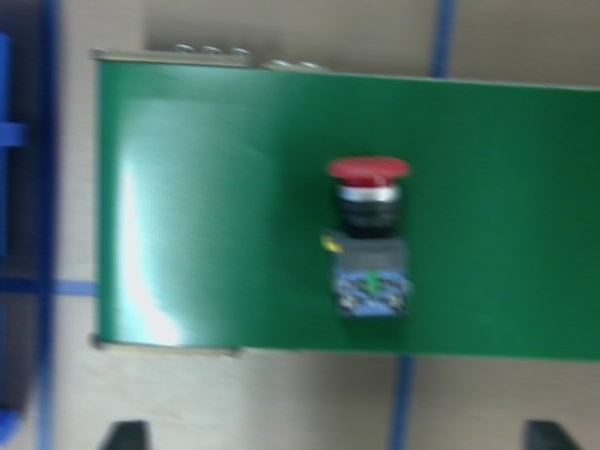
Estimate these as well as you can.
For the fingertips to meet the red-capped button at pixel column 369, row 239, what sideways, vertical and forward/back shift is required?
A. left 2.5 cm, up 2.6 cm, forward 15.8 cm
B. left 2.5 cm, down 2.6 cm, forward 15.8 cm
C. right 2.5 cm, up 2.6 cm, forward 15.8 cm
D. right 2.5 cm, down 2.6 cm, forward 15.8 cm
C
